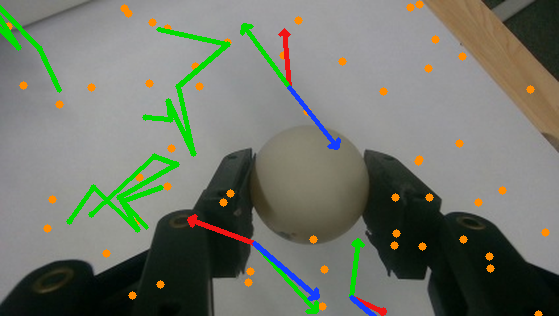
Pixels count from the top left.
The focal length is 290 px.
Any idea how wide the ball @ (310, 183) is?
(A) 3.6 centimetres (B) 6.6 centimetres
(A) 3.6 centimetres
